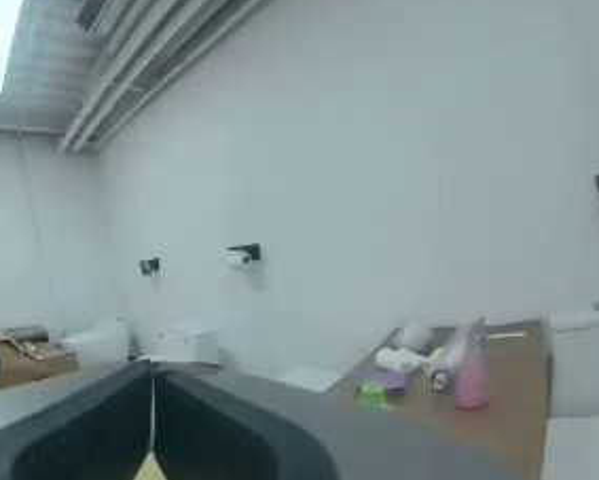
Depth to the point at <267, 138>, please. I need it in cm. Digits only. 159.7
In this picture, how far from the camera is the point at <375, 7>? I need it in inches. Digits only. 47.9
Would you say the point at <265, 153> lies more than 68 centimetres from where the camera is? Yes.
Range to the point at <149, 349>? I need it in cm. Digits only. 240.8
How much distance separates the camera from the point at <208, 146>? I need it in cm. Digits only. 182.3
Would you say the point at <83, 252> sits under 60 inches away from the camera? No.
